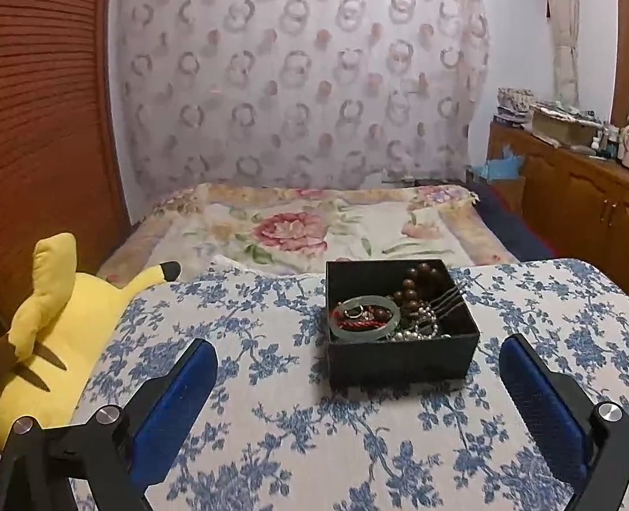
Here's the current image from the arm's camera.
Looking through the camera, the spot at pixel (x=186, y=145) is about 200.0 cm away.
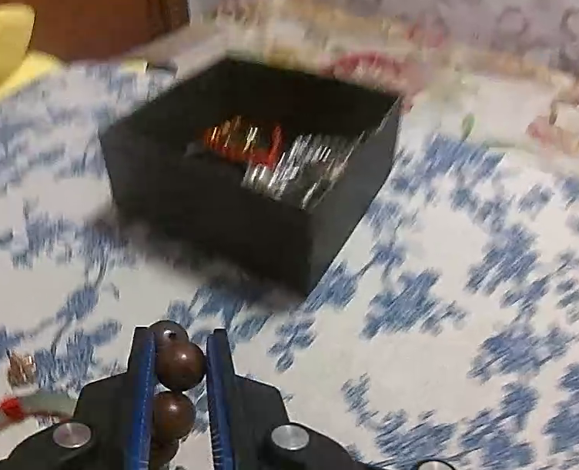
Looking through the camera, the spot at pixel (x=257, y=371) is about 19.7 cm away.
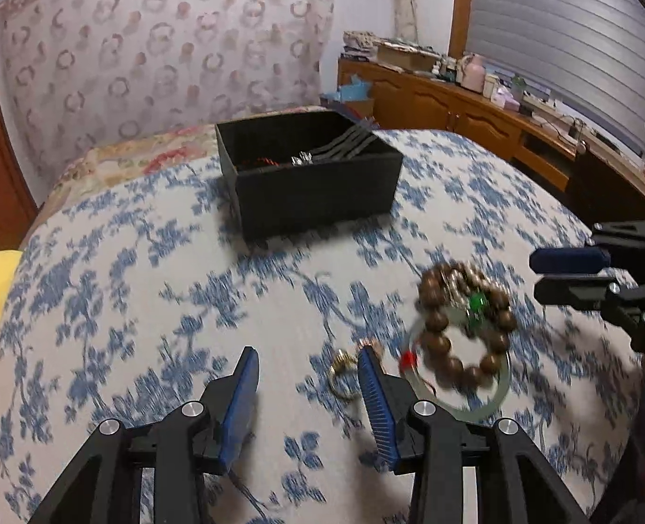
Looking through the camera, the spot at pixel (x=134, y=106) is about 138.8 cm away.
